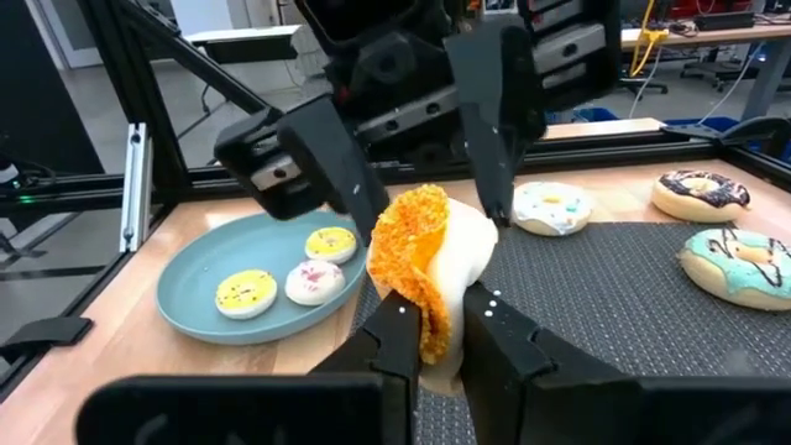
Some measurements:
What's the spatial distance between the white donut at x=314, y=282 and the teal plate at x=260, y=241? Roughly 11.6 centimetres.
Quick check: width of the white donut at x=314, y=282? About 4.8 centimetres.
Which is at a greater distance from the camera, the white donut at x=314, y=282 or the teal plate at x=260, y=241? The teal plate.
